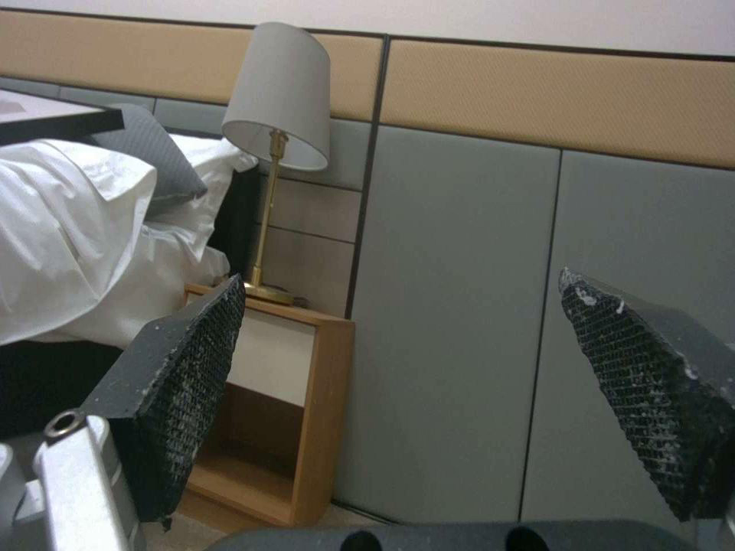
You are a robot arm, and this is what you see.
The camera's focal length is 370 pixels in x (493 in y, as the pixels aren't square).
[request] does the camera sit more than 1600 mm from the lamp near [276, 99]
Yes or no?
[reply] No
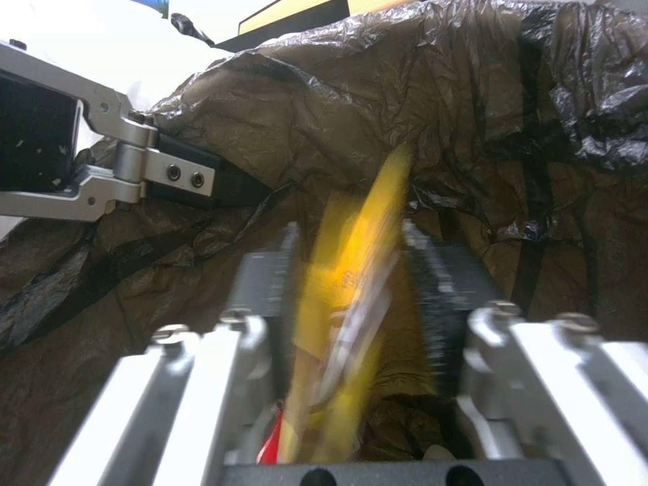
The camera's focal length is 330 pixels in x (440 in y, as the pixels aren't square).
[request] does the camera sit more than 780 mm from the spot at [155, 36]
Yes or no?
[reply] No
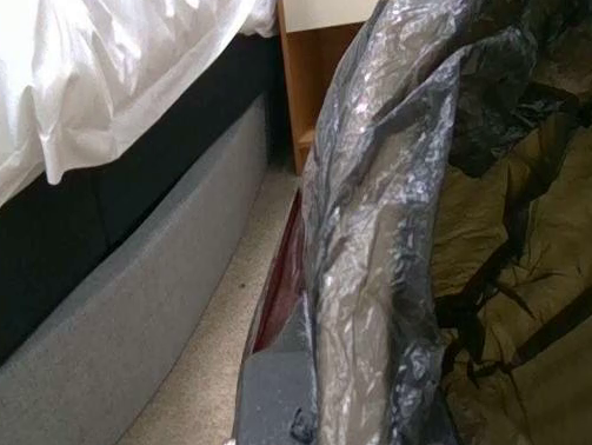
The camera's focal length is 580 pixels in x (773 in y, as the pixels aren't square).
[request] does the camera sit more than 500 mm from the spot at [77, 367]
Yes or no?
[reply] Yes
